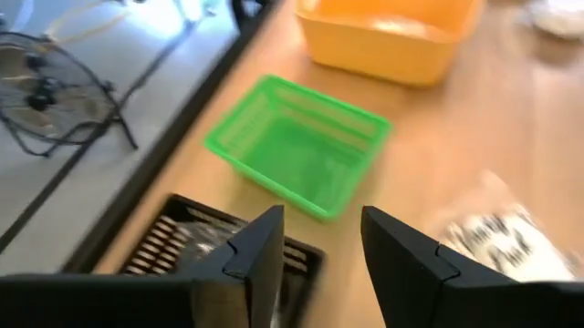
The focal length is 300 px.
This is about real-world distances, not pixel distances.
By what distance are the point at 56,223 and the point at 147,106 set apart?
75.5cm

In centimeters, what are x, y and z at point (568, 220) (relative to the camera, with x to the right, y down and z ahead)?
(24.5, 4.8, 26.1)

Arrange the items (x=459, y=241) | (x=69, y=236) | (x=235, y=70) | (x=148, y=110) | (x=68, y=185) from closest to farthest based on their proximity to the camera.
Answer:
(x=459, y=241), (x=235, y=70), (x=69, y=236), (x=68, y=185), (x=148, y=110)

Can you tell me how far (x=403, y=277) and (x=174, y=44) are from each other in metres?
2.284

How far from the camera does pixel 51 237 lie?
132.6 centimetres

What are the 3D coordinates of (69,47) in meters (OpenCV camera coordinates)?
(-1.654, -0.879, 2.148)

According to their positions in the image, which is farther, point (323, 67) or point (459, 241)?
point (323, 67)

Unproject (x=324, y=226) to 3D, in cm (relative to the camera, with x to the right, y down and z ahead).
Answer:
(2.9, 5.8, 29.0)

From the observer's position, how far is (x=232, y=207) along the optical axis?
0.314m

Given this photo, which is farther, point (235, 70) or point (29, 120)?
point (29, 120)

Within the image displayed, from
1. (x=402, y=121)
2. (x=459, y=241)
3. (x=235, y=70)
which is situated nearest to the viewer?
(x=459, y=241)

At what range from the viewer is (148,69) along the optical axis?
74.40 inches

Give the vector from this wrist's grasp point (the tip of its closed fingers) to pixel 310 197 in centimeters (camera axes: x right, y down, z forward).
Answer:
(0.7, 1.2, 19.8)

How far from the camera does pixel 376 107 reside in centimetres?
35.9

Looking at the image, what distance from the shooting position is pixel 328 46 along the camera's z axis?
14.61 inches

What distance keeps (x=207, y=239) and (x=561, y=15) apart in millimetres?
502

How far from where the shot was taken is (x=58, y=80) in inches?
51.85

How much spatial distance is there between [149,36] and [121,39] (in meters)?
0.210

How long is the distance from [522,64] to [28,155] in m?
2.159

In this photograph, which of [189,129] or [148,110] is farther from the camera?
[148,110]

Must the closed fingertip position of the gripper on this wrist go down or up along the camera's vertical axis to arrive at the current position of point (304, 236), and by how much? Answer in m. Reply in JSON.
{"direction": "down", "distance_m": 0.048}

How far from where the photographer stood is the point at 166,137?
14.06 inches

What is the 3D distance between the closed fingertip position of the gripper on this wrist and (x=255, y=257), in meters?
0.047

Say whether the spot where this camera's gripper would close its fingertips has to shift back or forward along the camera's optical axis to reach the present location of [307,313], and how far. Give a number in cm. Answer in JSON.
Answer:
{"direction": "forward", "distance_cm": 14.1}

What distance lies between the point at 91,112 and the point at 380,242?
1761 mm

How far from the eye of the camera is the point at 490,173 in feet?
0.964

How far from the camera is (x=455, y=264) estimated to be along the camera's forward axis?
0.210ft
